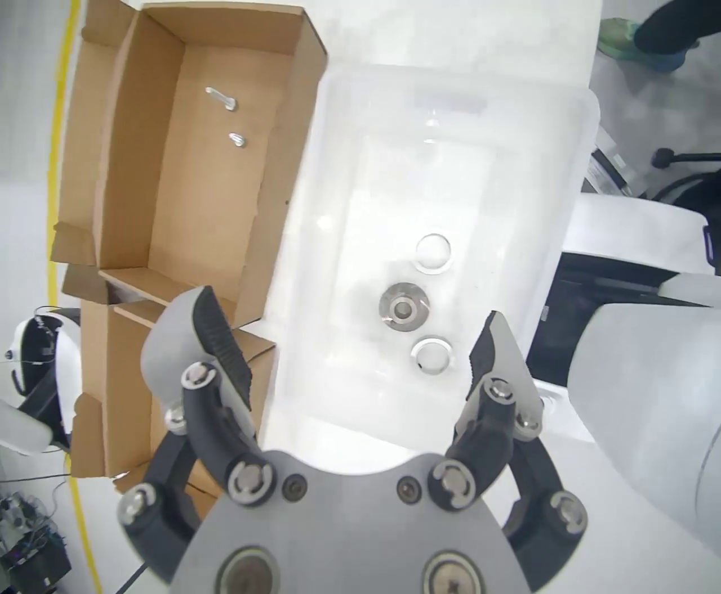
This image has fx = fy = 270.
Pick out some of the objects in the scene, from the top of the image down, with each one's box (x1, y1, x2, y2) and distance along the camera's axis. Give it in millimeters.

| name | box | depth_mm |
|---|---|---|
| brown cardboard box | [52, 0, 327, 326] | 337 |
| clear plastic bin | [275, 66, 599, 451] | 275 |
| metal flanged bushing | [379, 282, 430, 332] | 288 |
| brown cardboard box | [71, 301, 274, 498] | 402 |
| silver metal bolt | [181, 362, 216, 390] | 78 |
| silver metal bolt | [164, 404, 187, 435] | 77 |
| silver metal bolt | [433, 460, 475, 510] | 58 |
| silver metal bolt | [228, 461, 273, 505] | 56 |
| silver metal bolt | [118, 483, 157, 526] | 61 |
| silver metal bolt | [550, 491, 588, 534] | 60 |
| silver metal bolt | [424, 551, 483, 594] | 46 |

